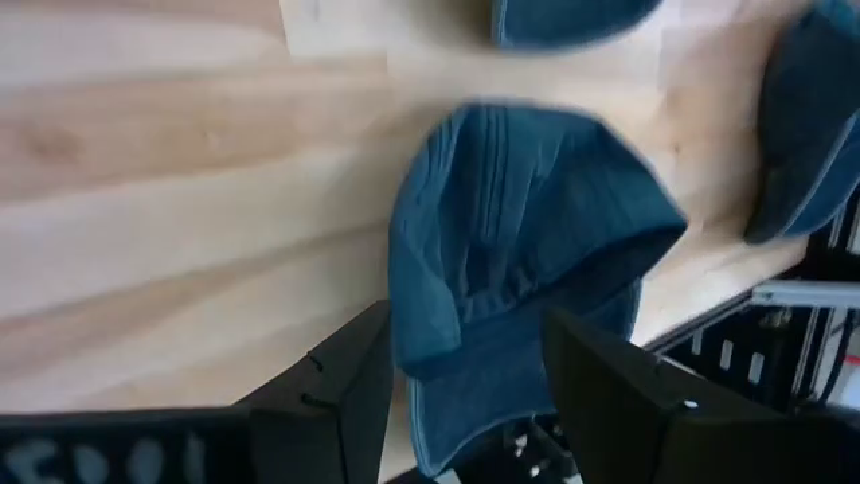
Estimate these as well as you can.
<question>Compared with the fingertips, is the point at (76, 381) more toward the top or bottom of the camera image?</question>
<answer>bottom</answer>
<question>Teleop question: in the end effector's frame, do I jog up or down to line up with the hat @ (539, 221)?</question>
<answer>down</answer>
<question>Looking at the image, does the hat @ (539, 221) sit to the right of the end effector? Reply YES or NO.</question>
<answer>YES</answer>
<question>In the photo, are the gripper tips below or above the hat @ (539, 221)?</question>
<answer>below</answer>
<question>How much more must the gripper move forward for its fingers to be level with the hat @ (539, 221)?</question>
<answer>about 6.4 inches</answer>
